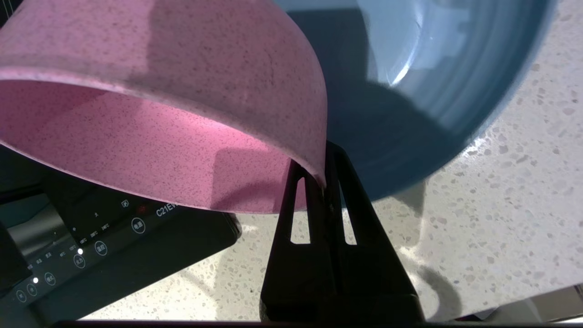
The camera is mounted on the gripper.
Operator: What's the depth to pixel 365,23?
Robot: 157 millimeters
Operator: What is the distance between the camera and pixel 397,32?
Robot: 152 millimeters
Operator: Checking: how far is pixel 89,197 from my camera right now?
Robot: 234 millimeters
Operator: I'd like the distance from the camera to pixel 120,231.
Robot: 230 millimeters
